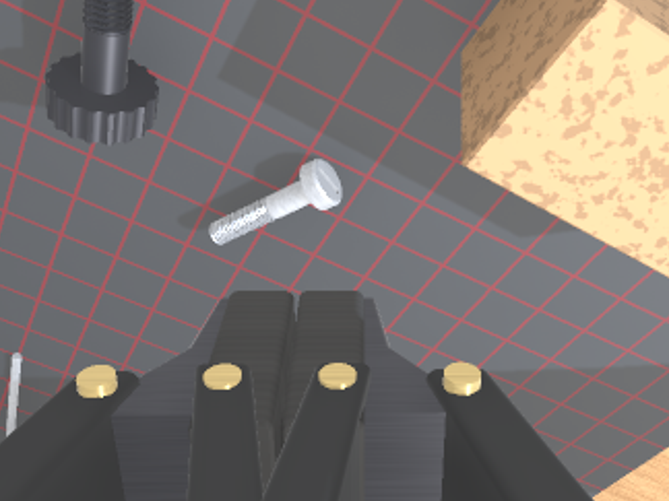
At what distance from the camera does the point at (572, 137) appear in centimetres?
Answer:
Approximately 15.4 cm.
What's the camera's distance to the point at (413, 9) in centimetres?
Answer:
It's about 19.5 cm away.
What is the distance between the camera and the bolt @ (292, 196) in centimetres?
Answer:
Depth: 23.0 cm.
